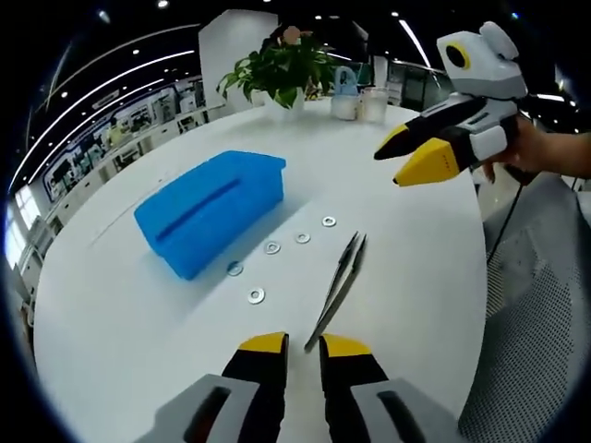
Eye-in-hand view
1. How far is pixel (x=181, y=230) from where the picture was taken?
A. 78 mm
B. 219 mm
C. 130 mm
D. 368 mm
B
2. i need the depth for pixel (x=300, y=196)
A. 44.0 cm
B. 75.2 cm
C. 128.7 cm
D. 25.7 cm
D
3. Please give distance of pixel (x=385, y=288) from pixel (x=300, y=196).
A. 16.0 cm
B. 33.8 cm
A
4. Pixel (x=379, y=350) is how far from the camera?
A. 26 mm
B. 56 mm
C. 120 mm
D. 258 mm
C
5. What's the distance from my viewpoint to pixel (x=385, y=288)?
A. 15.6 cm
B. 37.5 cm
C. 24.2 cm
A
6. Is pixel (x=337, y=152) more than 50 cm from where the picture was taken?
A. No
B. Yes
A
